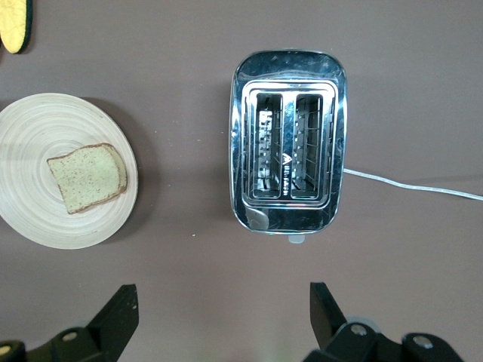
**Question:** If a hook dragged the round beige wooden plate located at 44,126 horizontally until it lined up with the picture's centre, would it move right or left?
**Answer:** right

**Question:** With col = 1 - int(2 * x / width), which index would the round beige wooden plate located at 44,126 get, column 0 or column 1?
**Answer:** column 1

